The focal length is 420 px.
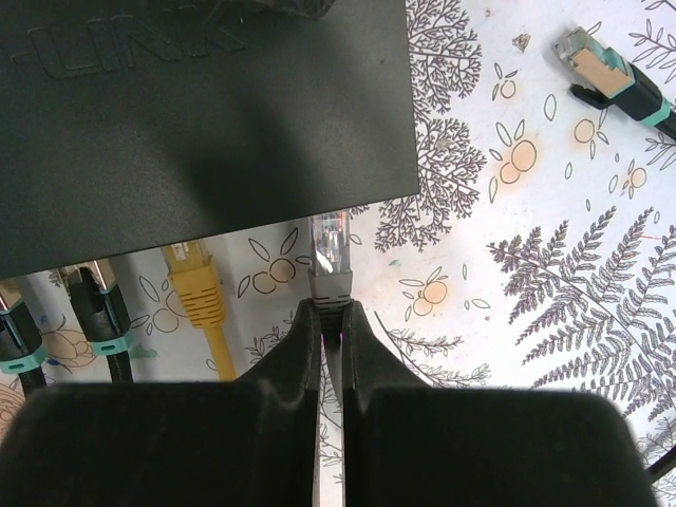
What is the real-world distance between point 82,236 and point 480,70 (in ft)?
0.421

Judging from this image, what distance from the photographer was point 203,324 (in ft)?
0.442

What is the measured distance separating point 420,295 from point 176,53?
0.380ft

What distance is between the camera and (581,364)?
0.641 feet

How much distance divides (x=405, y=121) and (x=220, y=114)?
0.158 feet

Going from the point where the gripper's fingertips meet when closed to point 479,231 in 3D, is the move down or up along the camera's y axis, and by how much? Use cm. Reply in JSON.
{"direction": "up", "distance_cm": 2.9}

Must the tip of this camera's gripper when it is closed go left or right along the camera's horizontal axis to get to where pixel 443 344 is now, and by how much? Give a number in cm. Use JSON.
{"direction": "right", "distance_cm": 4.6}

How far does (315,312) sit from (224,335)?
0.153ft

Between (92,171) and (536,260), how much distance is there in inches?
6.17

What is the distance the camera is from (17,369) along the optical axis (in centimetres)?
12.8

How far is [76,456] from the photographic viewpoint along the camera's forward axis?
3.1cm

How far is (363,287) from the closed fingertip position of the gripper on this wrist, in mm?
16

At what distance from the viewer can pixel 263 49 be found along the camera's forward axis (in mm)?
98

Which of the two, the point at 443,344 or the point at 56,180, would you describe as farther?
the point at 443,344

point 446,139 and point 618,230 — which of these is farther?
point 618,230

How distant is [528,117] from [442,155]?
3.3cm

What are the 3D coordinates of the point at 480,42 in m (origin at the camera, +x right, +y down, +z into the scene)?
(0.045, -0.068, 0.130)

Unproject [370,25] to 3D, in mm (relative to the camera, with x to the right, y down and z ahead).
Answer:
(8, -57, 101)

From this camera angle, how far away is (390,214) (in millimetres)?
148

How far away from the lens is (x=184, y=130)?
0.336ft

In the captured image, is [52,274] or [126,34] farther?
[52,274]

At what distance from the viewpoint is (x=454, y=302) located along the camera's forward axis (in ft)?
0.552

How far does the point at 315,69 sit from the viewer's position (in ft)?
0.336

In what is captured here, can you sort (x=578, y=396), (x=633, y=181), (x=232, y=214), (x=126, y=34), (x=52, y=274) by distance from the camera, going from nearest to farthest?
(x=578, y=396)
(x=126, y=34)
(x=232, y=214)
(x=52, y=274)
(x=633, y=181)

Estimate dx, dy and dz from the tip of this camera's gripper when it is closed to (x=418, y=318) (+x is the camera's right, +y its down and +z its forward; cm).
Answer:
(3.4, 0.5, 1.9)

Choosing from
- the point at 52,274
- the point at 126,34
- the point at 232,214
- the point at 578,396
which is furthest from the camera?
the point at 52,274

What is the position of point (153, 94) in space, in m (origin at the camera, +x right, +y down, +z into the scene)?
(-0.044, -0.039, 0.098)
